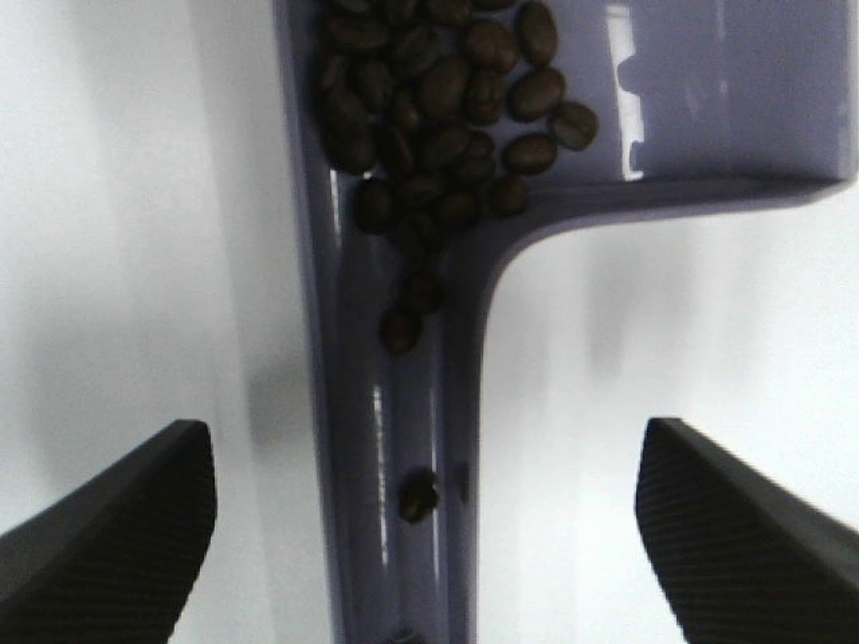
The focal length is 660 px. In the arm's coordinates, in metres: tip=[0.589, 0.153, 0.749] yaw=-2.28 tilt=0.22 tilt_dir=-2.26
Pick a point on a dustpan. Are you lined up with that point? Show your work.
Dustpan: pixel (403, 269)
Going straight down, the gripper lands at: (391, 379)
Offset right in the picture: about 0.003 m
Offset up in the picture: about 0.026 m
Picture right, in the arm's axes = (cos(yaw), sin(yaw)) = (cos(-2.28), sin(-2.28)) = (-0.651, -0.759)
Picture up, in the arm's axes = (-sin(yaw), cos(yaw)) = (0.759, -0.651)
Move = offset right * picture right + offset up * picture up = 0.003 * (-0.651, -0.759) + 0.026 * (0.759, -0.651) = (0.018, -0.019) m
Goal = tip + move = (0.589, 0.153) + (0.018, -0.019) = (0.607, 0.134) m
Length of the move = sqrt(0.018^2 + (-0.019)^2) = 0.026 m
Lined up (within 0.02 m)? 0.026 >= 0.02, so no
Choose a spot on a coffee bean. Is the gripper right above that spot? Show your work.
Coffee bean: pixel (443, 108)
Going straight down, the gripper lands at: (391, 379)
Offset right in the picture: about 0.010 m
Offset up in the picture: about 0.060 m
Picture right, in the arm's axes = (cos(yaw), sin(yaw)) = (cos(-2.28), sin(-2.28)) = (-0.651, -0.759)
Picture up, in the arm's axes = (-sin(yaw), cos(yaw)) = (0.759, -0.651)
Move = offset right * picture right + offset up * picture up = 0.010 * (-0.651, -0.759) + 0.060 * (0.759, -0.651) = (0.039, -0.047) m
Goal = tip + move = (0.589, 0.153) + (0.039, -0.047) = (0.628, 0.106) m
Length of the move = sqrt(0.039^2 + (-0.047)^2) = 0.061 m
Lined up (within 0.02 m)? 0.061 >= 0.02, so no
